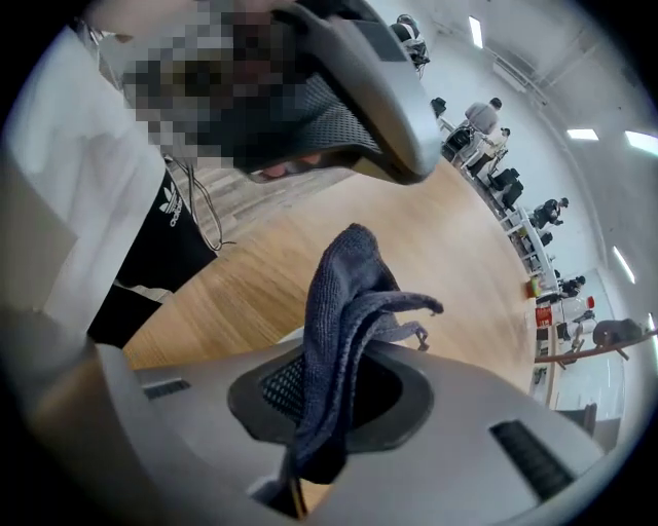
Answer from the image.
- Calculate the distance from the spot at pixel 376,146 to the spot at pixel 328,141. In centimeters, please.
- ~2.4cm.
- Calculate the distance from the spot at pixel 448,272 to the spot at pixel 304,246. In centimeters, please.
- ~20.8cm.
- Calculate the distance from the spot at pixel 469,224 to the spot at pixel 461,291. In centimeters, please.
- ~19.2cm.
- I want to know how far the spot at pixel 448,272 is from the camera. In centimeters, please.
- ~20.0cm.
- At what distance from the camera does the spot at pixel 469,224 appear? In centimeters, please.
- ~28.1cm.
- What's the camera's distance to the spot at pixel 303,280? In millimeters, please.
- ~138mm.
